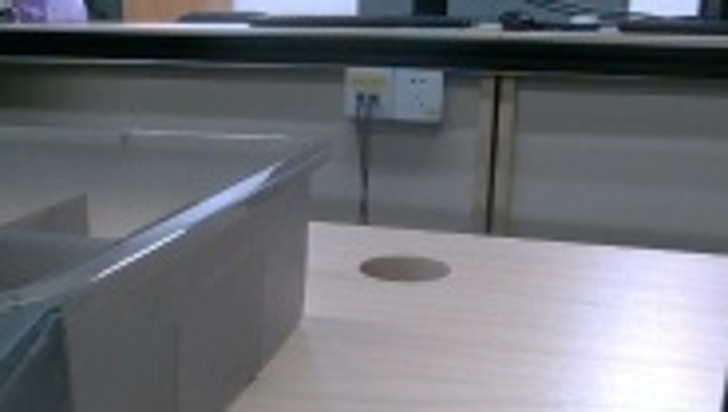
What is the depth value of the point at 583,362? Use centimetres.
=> 35 centimetres
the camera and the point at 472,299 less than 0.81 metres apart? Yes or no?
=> yes
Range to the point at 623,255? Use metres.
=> 0.50 metres
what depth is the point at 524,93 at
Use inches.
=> 55 inches
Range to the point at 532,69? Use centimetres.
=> 127 centimetres
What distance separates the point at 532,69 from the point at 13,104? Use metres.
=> 0.97 metres
